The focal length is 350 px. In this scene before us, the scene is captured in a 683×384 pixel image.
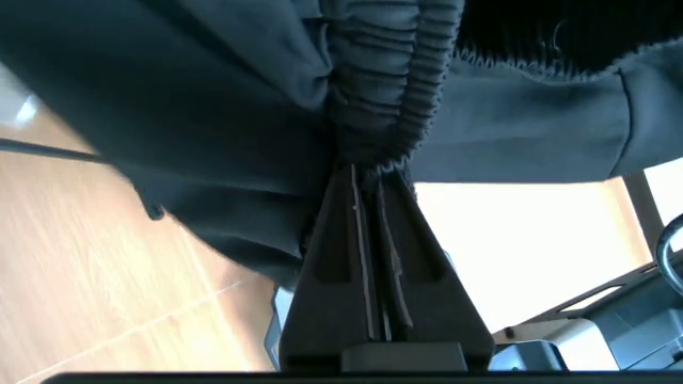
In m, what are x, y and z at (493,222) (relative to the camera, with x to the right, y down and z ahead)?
(0.595, 0.117, 1.335)

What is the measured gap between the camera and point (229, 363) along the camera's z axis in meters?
1.201

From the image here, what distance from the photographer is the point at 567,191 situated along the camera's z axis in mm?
1349

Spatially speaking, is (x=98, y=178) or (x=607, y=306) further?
(x=98, y=178)

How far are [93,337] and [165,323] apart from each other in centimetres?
23.7

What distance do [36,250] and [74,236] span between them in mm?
124

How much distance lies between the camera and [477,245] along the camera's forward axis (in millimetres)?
1326

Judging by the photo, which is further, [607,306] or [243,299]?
[243,299]

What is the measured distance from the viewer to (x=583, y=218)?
1369 millimetres

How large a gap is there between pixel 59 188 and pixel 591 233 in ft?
6.491

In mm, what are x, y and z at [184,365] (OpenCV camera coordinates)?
(-526, 586, 1159)

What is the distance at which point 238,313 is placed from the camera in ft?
4.030

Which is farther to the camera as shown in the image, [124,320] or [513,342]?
[124,320]

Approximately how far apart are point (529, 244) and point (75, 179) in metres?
1.675

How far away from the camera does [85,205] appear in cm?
117.4

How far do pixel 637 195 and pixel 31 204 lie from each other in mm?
2217

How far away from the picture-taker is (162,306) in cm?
119.5

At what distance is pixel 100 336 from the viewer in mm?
1163

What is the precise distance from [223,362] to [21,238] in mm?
795

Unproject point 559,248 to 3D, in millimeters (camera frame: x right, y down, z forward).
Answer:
(867, 221, 1355)

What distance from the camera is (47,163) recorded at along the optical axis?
116.0 cm
